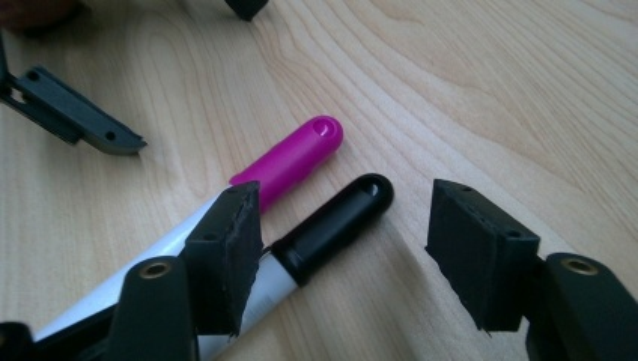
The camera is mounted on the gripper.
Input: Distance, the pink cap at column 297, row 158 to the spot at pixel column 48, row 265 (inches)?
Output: Approximately 3.8 in
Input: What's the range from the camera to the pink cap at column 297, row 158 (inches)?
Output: Approximately 4.6 in
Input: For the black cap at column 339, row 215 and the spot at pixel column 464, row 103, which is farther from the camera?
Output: The spot at pixel column 464, row 103
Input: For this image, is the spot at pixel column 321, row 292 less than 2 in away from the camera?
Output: No
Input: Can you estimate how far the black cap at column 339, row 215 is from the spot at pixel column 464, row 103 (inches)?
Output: Approximately 3.3 in
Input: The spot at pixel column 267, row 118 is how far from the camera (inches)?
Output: Approximately 5.7 in
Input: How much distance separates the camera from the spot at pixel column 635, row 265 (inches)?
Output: Approximately 4.4 in
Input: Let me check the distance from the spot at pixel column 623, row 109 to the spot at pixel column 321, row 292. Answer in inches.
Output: Approximately 6.0 in
